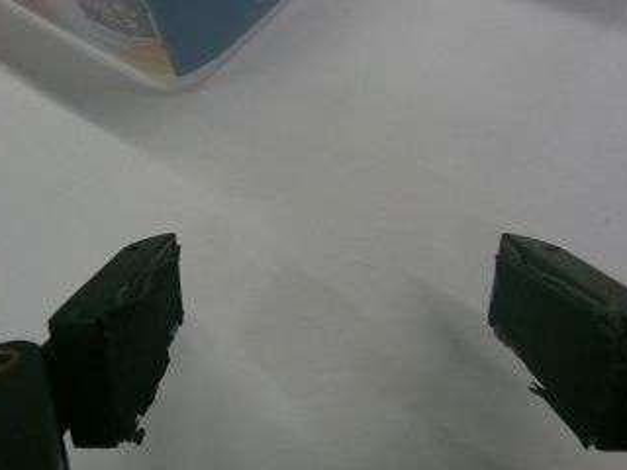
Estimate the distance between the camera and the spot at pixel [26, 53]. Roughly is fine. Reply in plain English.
173 mm or so.
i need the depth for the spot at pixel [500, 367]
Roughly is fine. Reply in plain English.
It's 115 mm away.
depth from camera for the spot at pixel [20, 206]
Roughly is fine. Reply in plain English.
About 141 mm.
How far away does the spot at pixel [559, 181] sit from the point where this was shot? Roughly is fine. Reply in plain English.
The camera is 138 mm from the spot at pixel [559, 181].
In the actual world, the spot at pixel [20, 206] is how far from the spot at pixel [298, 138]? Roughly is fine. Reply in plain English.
Best guess: 98 mm.
